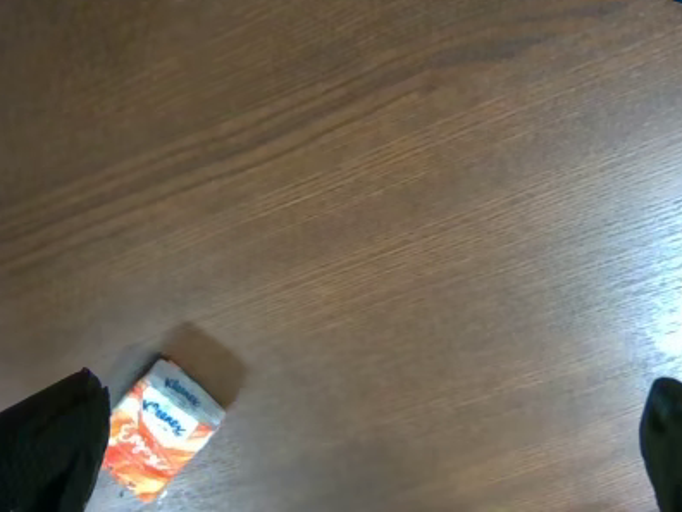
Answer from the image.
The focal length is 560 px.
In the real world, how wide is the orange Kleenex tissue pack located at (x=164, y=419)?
about 5.5 cm
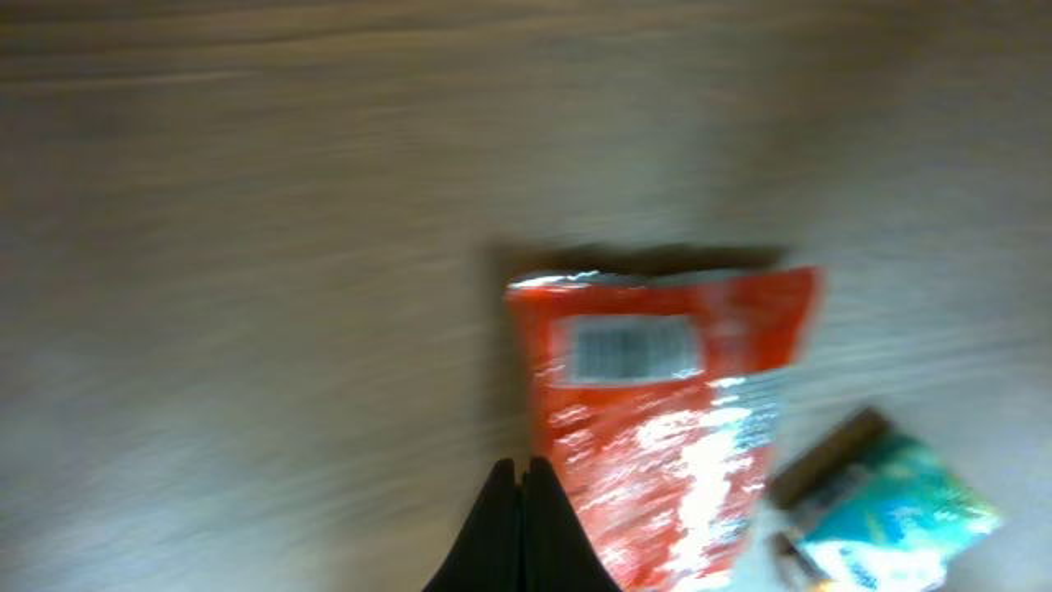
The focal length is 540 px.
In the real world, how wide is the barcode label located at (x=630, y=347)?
about 2.1 cm
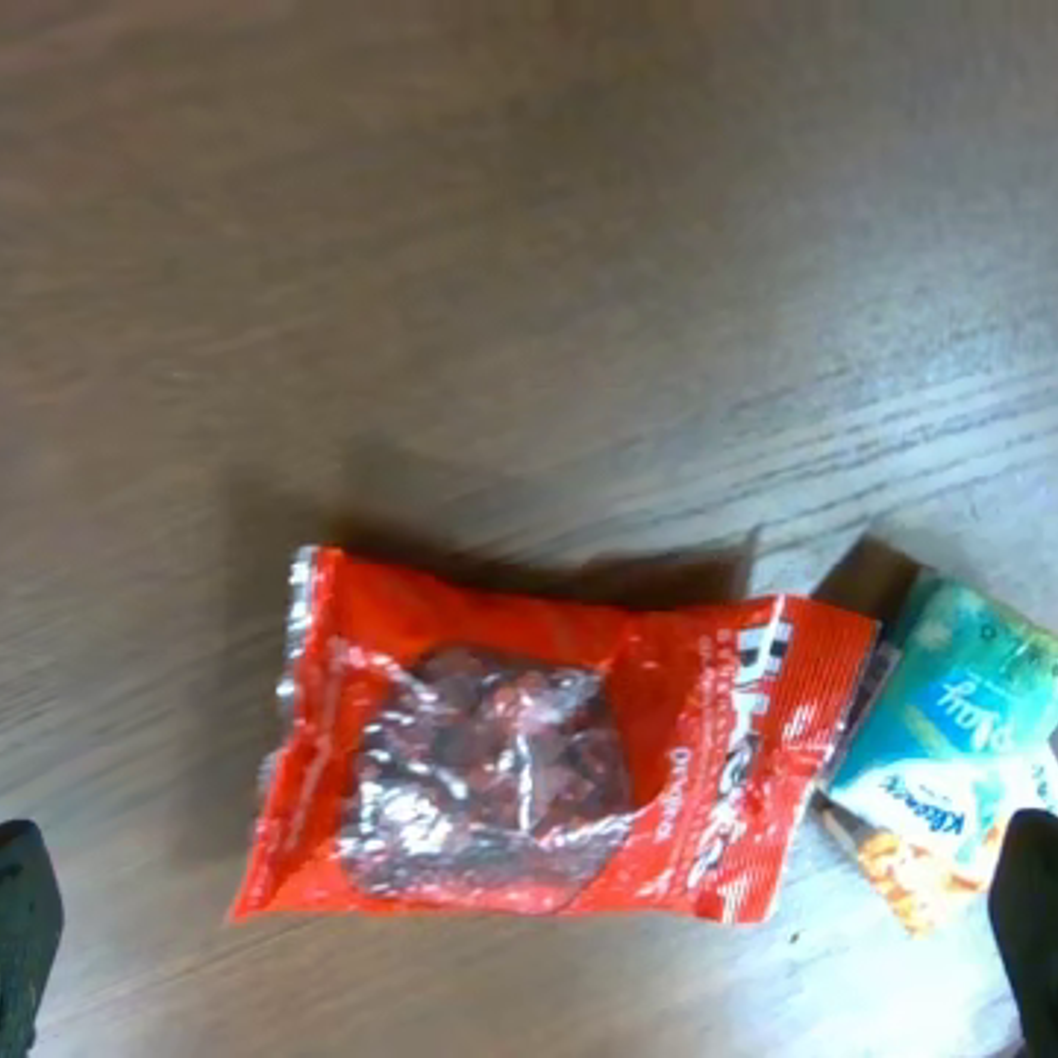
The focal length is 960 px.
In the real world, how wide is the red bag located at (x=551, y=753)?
about 8.6 cm
